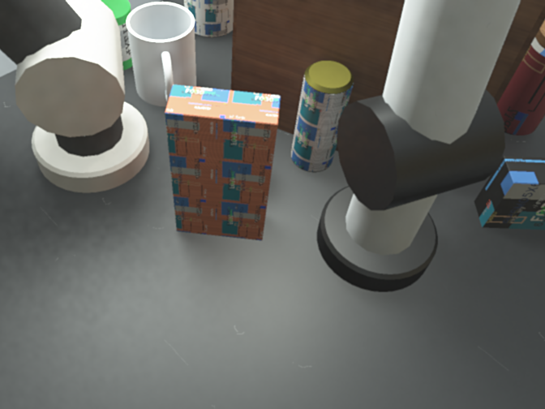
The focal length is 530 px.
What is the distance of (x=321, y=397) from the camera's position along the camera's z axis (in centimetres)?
49.3

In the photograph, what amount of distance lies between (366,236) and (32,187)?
38.6 cm

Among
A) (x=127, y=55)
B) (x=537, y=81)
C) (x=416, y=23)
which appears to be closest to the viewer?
(x=416, y=23)

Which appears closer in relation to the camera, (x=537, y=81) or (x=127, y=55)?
(x=537, y=81)

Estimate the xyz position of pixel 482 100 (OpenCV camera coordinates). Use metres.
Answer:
(0.173, -0.086, 0.443)

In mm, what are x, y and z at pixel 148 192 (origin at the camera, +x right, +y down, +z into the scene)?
(-147, -14, 617)

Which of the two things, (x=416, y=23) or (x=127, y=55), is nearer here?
(x=416, y=23)

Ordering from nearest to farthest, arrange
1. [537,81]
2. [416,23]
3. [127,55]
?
[416,23] < [537,81] < [127,55]

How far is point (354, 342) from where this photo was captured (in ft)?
1.73

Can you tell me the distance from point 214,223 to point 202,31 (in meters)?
0.36

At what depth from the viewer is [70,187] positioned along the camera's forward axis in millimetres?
598

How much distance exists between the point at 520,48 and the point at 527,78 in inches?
7.40

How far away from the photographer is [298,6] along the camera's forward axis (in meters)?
0.56

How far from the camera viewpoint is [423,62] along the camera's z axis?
382 millimetres

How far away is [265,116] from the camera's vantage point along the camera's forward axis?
452 millimetres

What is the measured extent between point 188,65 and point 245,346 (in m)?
0.37

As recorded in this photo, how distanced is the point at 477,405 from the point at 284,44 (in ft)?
1.38

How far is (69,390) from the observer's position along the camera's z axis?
0.47 meters

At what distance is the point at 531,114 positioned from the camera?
69.3 cm

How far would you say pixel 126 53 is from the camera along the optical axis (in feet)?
2.39

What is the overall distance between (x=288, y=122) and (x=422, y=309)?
0.932 feet

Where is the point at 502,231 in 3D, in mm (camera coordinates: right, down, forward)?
(267, 32, 629)
